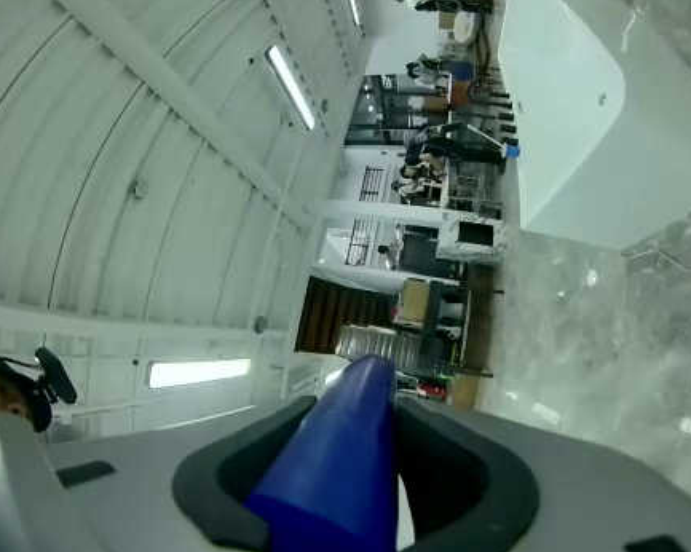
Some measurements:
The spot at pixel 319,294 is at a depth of four hundred twenty-three centimetres.
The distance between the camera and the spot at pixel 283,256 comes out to three hundred thirty-six centimetres.
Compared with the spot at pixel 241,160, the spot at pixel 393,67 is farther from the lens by two hundred forty centimetres.
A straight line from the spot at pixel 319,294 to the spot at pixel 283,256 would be one hundred fifteen centimetres long.
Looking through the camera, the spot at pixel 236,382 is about two hundred seventy centimetres away.
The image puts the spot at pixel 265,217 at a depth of two hundred eighty-six centimetres.
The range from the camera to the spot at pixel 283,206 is three hundred two centimetres.
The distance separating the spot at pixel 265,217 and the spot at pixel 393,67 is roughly four hundred ninety-two centimetres.
